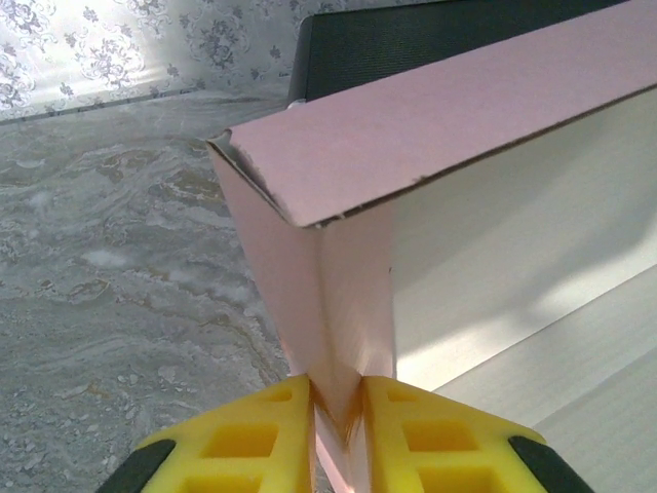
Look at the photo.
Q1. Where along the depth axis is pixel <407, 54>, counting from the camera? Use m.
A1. 0.262 meters.

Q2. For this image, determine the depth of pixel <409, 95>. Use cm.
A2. 6.9 centimeters.

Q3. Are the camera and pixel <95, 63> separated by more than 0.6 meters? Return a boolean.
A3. False

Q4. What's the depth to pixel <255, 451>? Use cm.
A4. 7.1 centimeters.

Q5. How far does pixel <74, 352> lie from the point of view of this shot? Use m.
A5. 0.196 meters.

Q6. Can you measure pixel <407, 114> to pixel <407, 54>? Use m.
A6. 0.225 meters.

